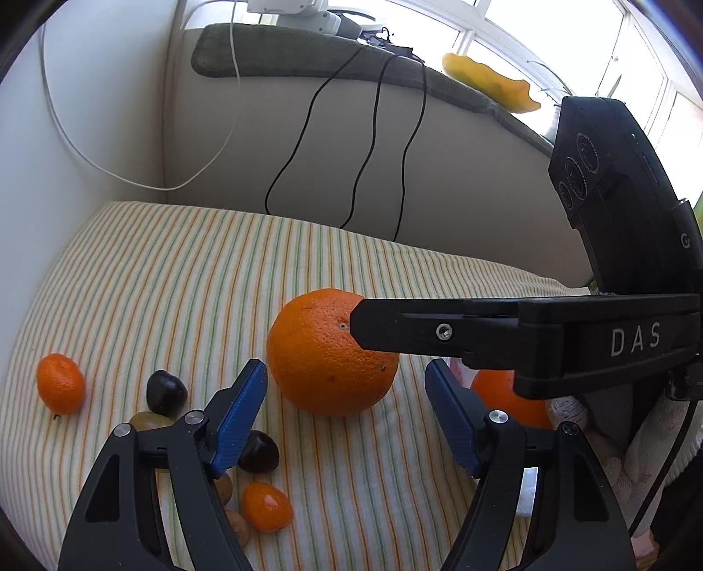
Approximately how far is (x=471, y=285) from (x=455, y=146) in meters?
0.228

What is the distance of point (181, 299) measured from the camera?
0.168 meters

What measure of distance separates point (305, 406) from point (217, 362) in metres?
0.066

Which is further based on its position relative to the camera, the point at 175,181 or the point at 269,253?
the point at 175,181

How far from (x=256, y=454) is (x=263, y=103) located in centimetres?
37.4

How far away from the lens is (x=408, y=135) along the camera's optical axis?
330mm

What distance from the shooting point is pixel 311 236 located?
9.79 inches

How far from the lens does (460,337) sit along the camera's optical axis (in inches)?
2.80

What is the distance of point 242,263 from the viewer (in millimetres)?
207

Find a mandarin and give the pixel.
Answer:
(60, 383)

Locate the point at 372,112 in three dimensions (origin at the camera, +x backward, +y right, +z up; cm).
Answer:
(-30.2, 3.4, 24.0)

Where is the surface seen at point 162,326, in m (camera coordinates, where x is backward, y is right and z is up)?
(-0.152, -0.126, -0.023)

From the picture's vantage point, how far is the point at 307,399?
0.126 m

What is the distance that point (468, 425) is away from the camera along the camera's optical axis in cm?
7.0

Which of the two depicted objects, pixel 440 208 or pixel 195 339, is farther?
pixel 440 208

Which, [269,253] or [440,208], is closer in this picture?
[269,253]

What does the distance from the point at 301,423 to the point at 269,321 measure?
0.242 ft

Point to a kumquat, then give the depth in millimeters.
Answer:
(267, 506), 93 millimeters

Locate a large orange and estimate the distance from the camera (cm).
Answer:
(325, 360), 12.2 cm

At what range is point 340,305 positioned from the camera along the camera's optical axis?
140 mm
